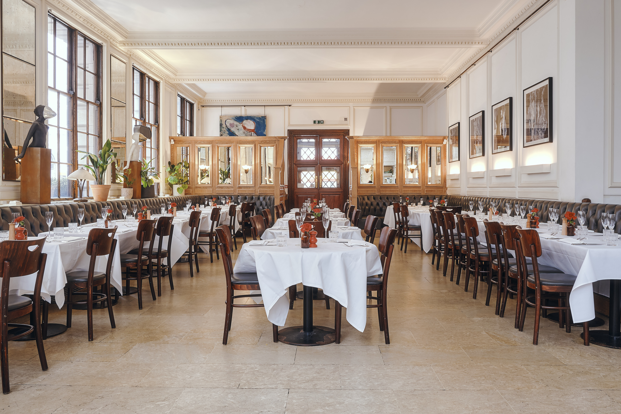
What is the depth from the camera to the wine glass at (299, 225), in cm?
371.7
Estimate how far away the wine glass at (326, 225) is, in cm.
404.0
